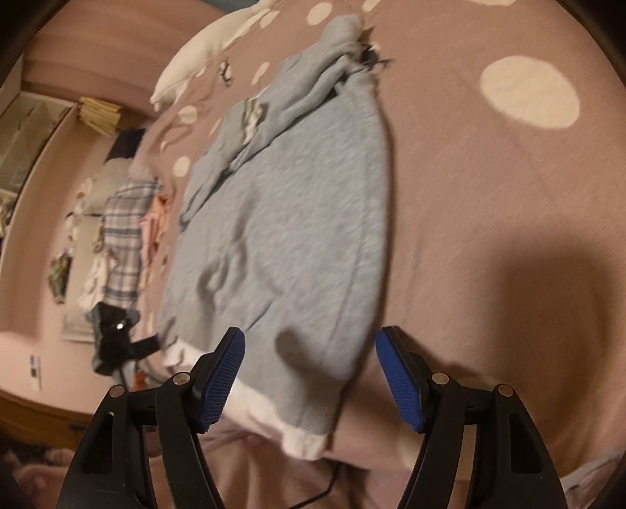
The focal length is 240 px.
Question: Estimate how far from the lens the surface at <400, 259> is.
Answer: Approx. 111 millimeters.

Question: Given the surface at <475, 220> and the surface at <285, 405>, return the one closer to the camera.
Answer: The surface at <475, 220>.

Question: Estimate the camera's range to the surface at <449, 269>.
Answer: Approx. 93 millimeters.

